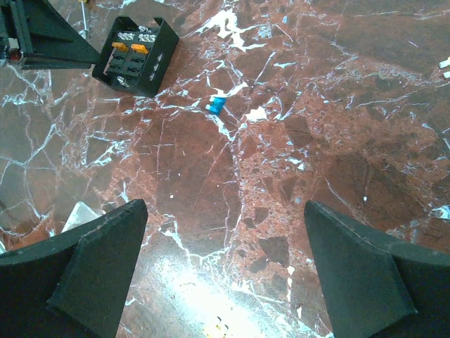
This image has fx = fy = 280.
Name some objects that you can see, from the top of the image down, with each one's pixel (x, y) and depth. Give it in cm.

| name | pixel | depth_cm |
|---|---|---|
| black plastic box | [135, 59] | 32.8 |
| blue fuse | [217, 103] | 29.2 |
| clear plastic piece | [81, 213] | 31.0 |

